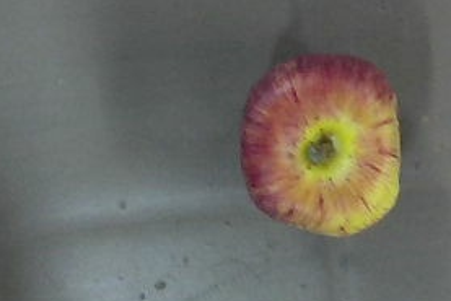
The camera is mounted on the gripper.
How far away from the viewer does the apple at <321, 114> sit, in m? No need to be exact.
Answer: 0.27 meters
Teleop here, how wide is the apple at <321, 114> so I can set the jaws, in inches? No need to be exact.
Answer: 2 inches
